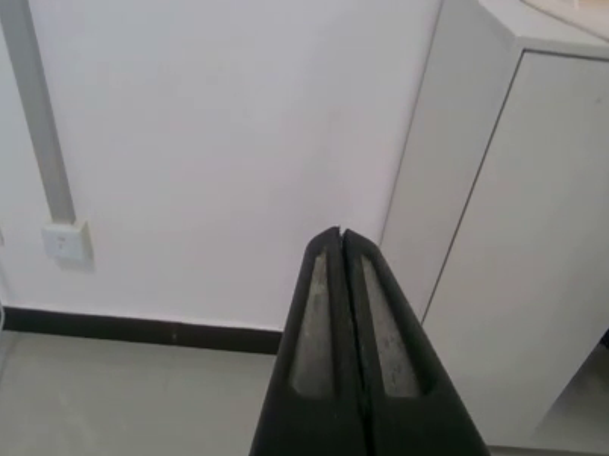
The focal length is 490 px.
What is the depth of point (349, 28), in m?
0.59
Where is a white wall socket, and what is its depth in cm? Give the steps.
Position in the image: (65, 237)
Endpoints: (44, 241), (88, 241)
Apparent span = 88 - 44 = 44 px
Real span ~ 6.8 cm
Distance from the camera = focal length * real span / apparent span = 490 * 6.8 / 44 = 75.7 cm
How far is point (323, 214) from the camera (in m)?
0.74
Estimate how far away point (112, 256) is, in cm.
79.8
